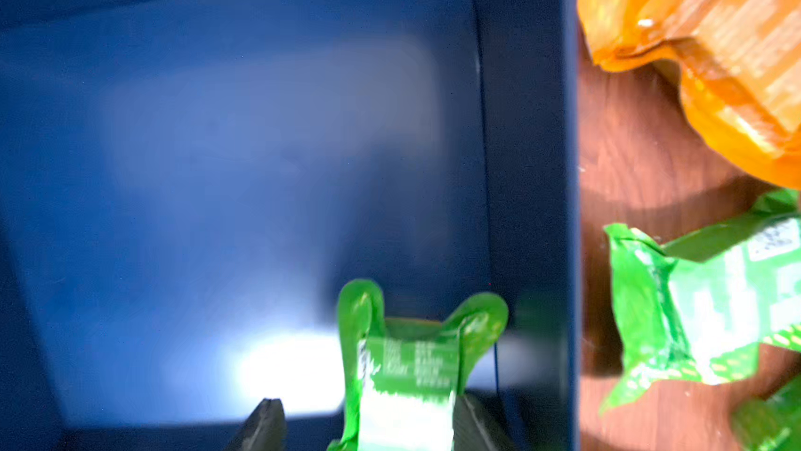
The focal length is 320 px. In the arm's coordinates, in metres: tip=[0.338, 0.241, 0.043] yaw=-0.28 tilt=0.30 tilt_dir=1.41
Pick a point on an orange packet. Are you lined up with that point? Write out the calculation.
Orange packet: pixel (741, 20)
Where the gripper would land: (377, 400)
Error right in the picture ≈ 0.099 m
Error up in the picture ≈ 0.107 m
Picture right, in the arm's axes = (cos(yaw), sin(yaw)) = (cos(-0.28), sin(-0.28)) = (0.961, -0.276)
Picture up, in the arm's axes = (-sin(yaw), cos(yaw)) = (0.276, 0.961)
Move = error right × picture right + error up × picture up = 0.099 × (0.961, -0.276) + 0.107 × (0.276, 0.961) = (0.125, 0.076) m
Target = tip + move = (0.338, 0.241) + (0.125, 0.076) = (0.463, 0.317) m
Length of the move = √(0.125² + 0.076²) = 0.146 m
Lined up (within 0.02 m)? 0.146 ≥ 0.02, so no
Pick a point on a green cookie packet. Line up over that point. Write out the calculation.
Green cookie packet: pixel (716, 292)
Where the gripper would land: (377, 400)
Error right in the picture ≈ 0.107 m
Error up in the picture ≈ 0.034 m
Picture right, in the arm's axes = (cos(yaw), sin(yaw)) = (cos(-0.28), sin(-0.28)) = (0.961, -0.276)
Picture up, in the arm's axes = (-sin(yaw), cos(yaw)) = (0.276, 0.961)
Move = error right × picture right + error up × picture up = 0.107 × (0.961, -0.276) + 0.034 × (0.276, 0.961) = (0.112, 0.003) m
Target = tip + move = (0.338, 0.241) + (0.112, 0.003) = (0.450, 0.244) m
Length of the move = √(0.112² + 0.003²) = 0.112 m
Lined up before the move (within 0.02 m)? 0.112 ≥ 0.02, so no
